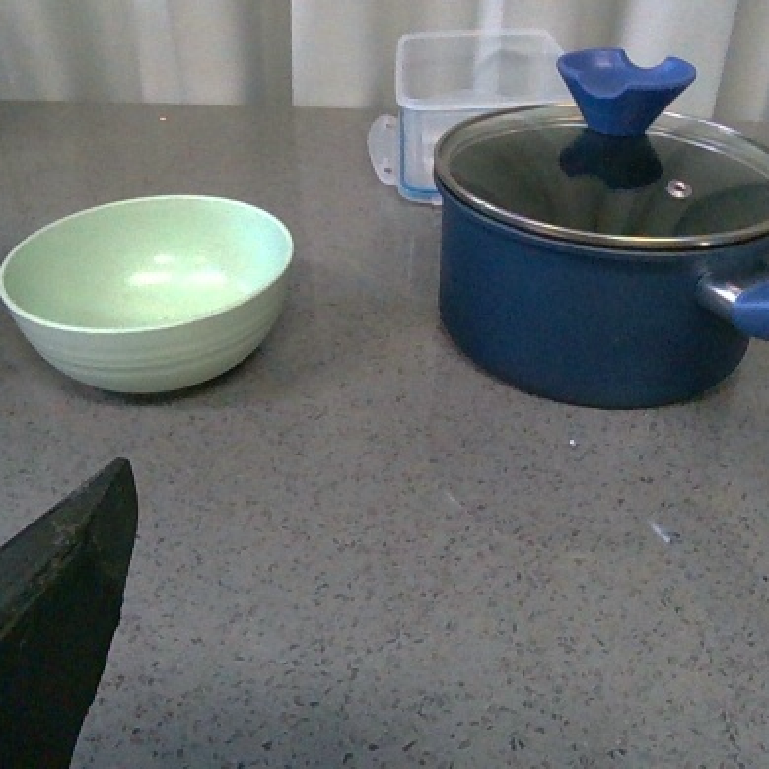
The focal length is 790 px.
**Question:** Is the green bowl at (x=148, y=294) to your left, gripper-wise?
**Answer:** Yep

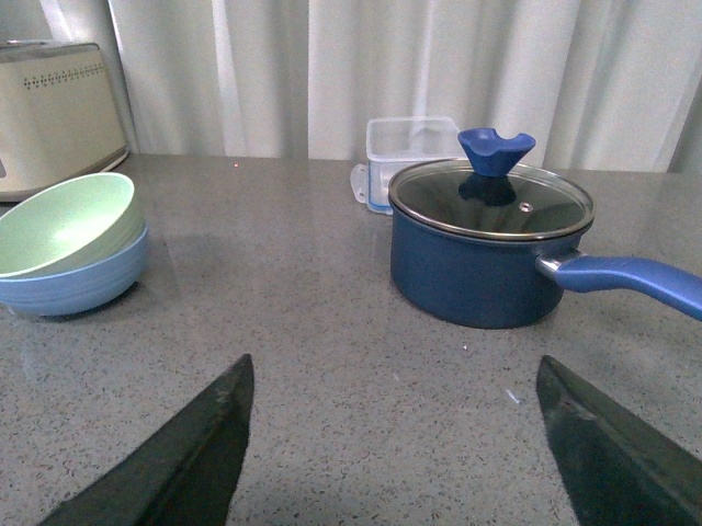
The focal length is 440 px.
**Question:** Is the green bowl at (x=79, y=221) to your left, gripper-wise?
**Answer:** Yep

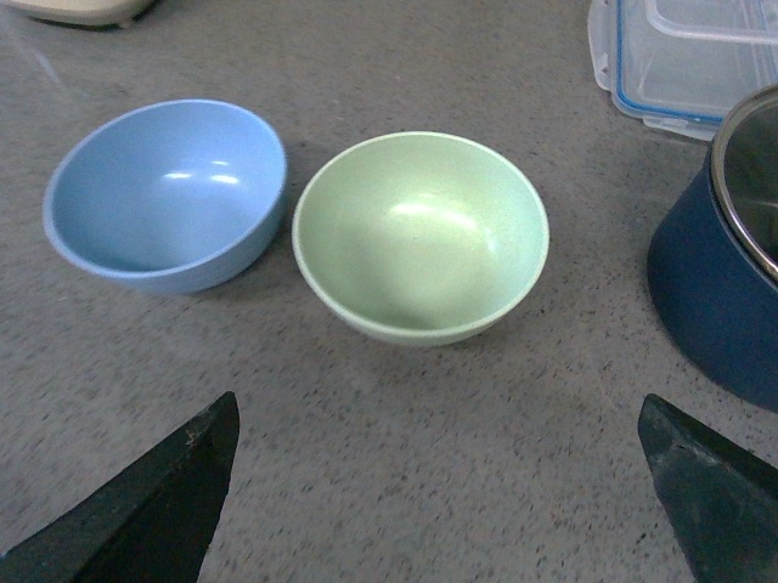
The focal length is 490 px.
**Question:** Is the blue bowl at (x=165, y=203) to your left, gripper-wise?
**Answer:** Yep

